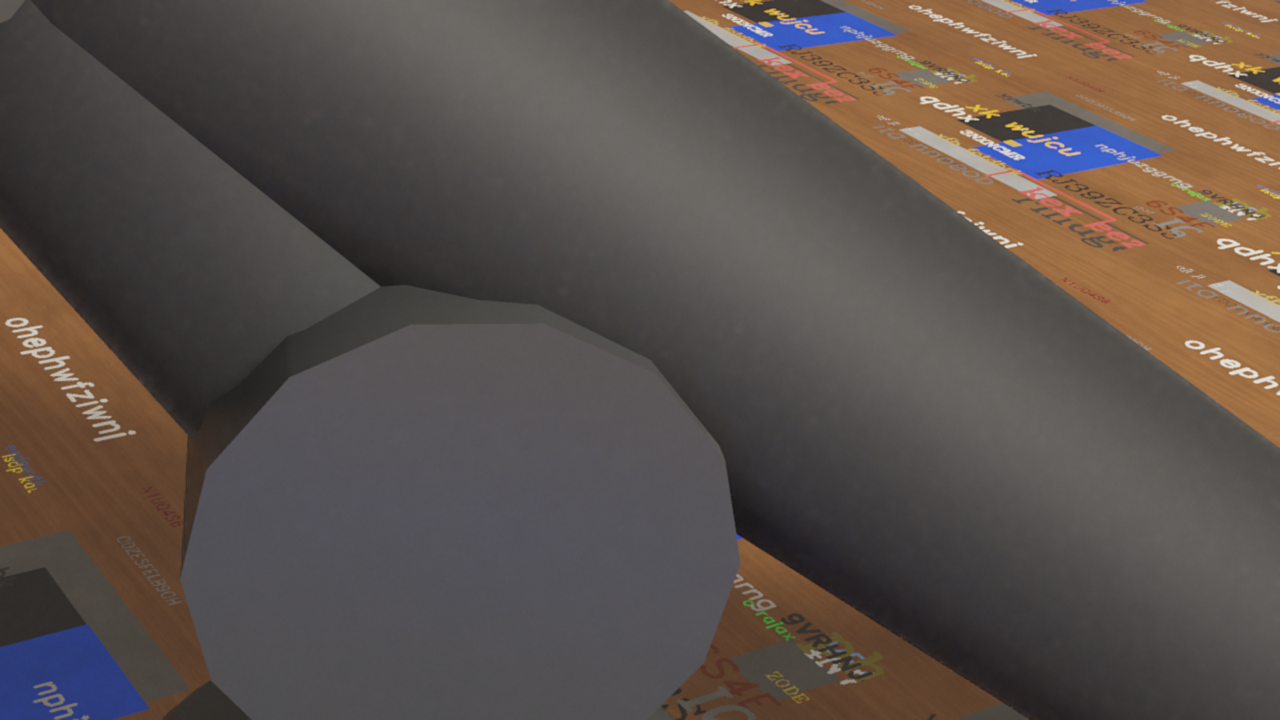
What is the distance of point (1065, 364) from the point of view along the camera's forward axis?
1.392 ft

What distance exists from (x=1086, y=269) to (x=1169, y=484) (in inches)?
19.37

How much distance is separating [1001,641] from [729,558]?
6.5 centimetres

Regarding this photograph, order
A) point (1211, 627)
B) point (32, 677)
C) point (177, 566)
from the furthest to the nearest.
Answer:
1. point (177, 566)
2. point (32, 677)
3. point (1211, 627)

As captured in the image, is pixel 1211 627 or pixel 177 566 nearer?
pixel 1211 627

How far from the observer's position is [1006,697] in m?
0.46

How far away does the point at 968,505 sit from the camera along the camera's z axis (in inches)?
16.37

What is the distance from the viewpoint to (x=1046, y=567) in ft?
1.39

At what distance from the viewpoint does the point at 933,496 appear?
413 mm

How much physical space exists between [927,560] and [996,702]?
20.0 centimetres

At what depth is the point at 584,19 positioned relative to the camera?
38.4 centimetres

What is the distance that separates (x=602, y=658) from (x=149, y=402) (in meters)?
0.35

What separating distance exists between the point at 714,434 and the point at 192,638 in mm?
253

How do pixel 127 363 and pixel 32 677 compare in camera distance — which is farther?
pixel 32 677

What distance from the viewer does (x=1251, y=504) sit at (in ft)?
1.45

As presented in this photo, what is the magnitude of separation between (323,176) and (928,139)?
706mm

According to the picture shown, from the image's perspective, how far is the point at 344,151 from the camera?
373mm

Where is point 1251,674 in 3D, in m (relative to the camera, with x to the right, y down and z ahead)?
(0.130, 0.067, 0.441)

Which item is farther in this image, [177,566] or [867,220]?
[177,566]

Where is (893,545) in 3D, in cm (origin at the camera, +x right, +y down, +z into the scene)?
(5.1, 3.8, 42.1)

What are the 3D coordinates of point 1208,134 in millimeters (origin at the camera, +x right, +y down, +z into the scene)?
(299, -118, 1091)

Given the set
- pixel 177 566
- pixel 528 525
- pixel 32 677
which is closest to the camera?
pixel 528 525

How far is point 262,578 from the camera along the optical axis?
39.8 centimetres
